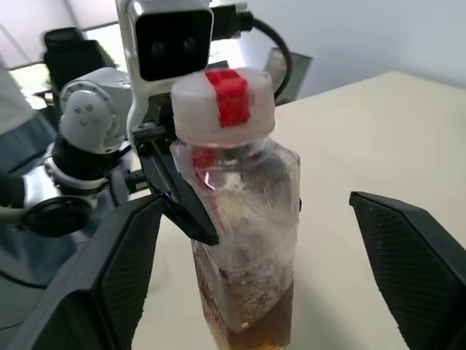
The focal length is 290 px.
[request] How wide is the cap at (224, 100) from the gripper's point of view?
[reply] 1.4 inches.
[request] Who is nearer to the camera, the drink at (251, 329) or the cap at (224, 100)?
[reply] The cap.
